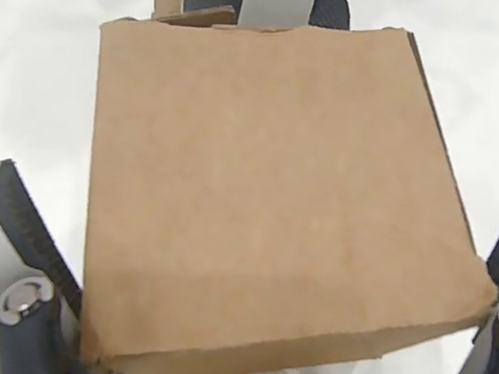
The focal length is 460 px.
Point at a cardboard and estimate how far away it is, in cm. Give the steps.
Location: (274, 213)
Endpoints: (89, 199), (463, 213)
Size in pixels = √((463 − 89)² + (213 − 199)²) = 374 px
True size ≈ 7.8 cm
Distance from the camera = focal length × true size / size in pixels = 460 × 7.8 / 374 = 9.6 cm
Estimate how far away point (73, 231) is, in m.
0.166
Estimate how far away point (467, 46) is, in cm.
24.0
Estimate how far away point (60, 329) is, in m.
0.074
